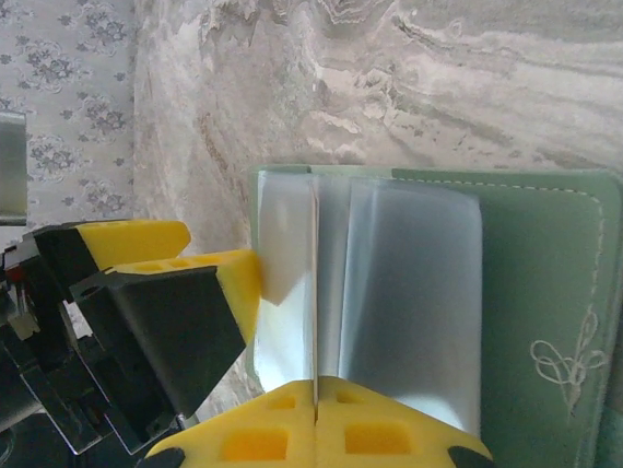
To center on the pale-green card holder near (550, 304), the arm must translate right.
